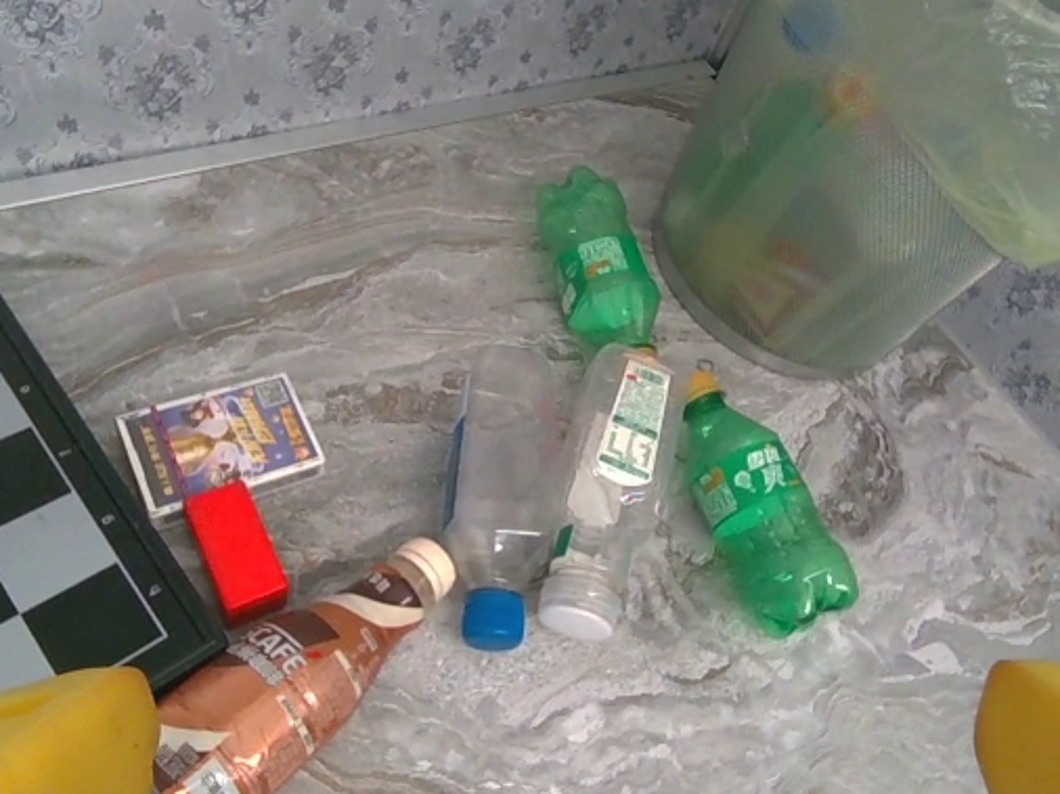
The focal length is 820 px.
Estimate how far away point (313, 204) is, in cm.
54.7
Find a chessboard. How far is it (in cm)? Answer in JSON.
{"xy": [21, 568], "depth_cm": 34.0}
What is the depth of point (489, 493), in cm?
41.2
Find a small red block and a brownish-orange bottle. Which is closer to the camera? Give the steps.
Small red block: at (227, 522), depth ~ 38.7 cm
Brownish-orange bottle: at (250, 717), depth ~ 31.8 cm
Comparison: 31.8 < 38.7
Closer to the camera: brownish-orange bottle
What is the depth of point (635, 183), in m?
0.66
